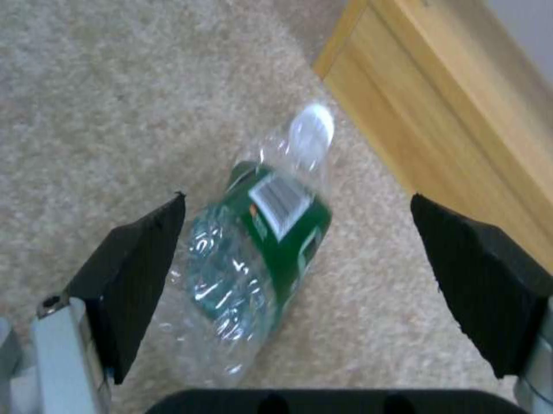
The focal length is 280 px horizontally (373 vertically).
Question: Along the viewing direction, how far away is point column 24, row 137 (cm)? Tell me briefly.
Answer: The camera is 14.7 centimeters from point column 24, row 137.

Question: how far is it point column 459, row 130 to the bottle seen at column 258, row 259
I need it in cm. Tell me briefly.
Answer: Roughly 21.9 centimeters in a straight line.

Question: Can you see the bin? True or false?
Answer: false

